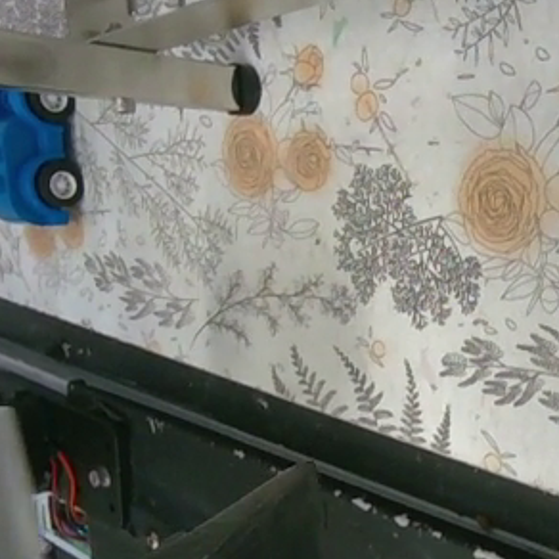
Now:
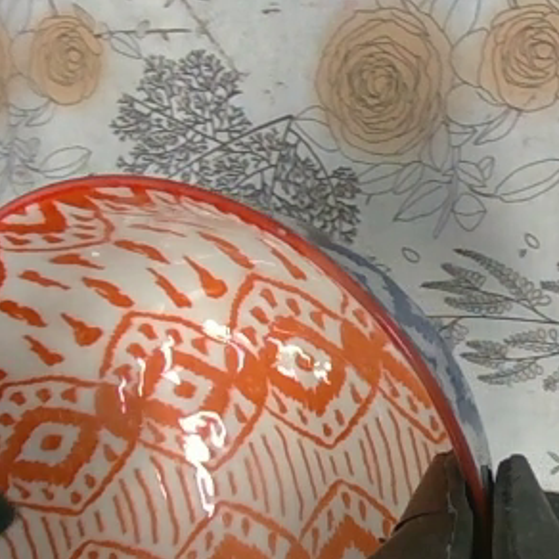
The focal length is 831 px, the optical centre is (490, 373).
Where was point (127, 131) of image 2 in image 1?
[341, 213]
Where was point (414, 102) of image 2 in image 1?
[519, 218]
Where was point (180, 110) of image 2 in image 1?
[374, 203]
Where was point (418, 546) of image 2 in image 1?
on the gripper
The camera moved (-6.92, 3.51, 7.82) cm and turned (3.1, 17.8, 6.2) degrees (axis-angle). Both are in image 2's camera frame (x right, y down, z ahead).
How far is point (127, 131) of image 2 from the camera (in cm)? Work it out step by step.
Match in image 1: (341, 213)
Lens distortion: small
Without the rotation = (341, 213) rotated by (-3.1, -17.8, -6.2) degrees = (35, 277)
Disparity in y = 277 - 131 = 146 px
Pixels from centre = 277 - 373 = -96 px
Depth = (focal length · move down - pixels from centre · move ahead) / disparity = (831 · 3.51 - (-96) · 7.82) / 146 = (2916.81 - (-750.72)) / 146 = 3667.53 / 146 = 25.1 cm
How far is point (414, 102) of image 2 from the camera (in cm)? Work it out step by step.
Match in image 1: (519, 218)
Lens distortion: small
Without the rotation = (519, 218) rotated by (-3.1, -17.8, -6.2) degrees = (241, 271)
Disparity in x = 241 - 414 = -173 px
Pixels from centre = 241 - 490 = -249 px
Depth = (focal length · move right - pixels from centre · move ahead) / disparity = (831 · (-6.92) - (-249) · 7.82) / (-173) = (-5750.52 - (-1947.18)) / (-173) = -3803.34 / (-173) = 22.0 cm
